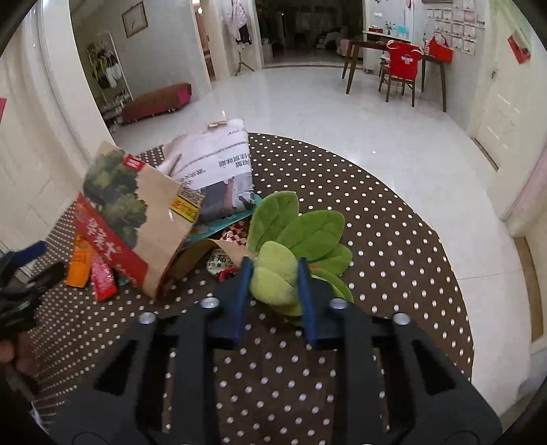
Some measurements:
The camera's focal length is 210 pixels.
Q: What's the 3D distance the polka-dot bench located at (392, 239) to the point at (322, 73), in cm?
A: 385.3 cm
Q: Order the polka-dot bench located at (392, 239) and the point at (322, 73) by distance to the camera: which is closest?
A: The polka-dot bench located at (392, 239)
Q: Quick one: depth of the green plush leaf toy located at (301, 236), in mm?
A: 133 mm
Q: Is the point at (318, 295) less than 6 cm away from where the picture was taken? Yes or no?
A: No
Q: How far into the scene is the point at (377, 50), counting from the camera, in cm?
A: 259.4 cm
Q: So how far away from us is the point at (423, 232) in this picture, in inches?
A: 5.6 in
